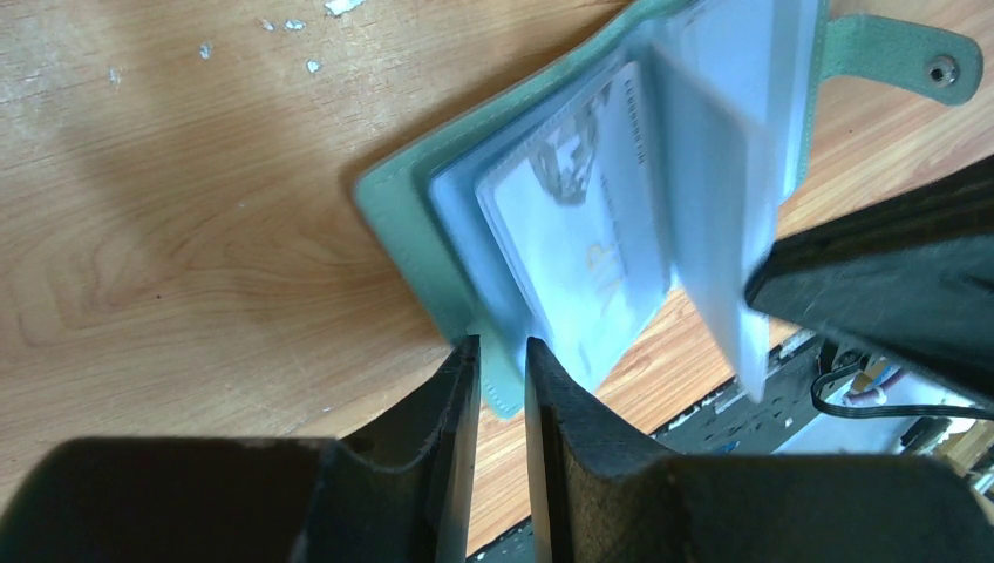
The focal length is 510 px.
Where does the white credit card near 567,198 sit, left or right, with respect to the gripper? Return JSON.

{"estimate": "right"}

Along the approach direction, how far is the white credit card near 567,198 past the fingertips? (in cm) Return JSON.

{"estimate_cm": 2.0}

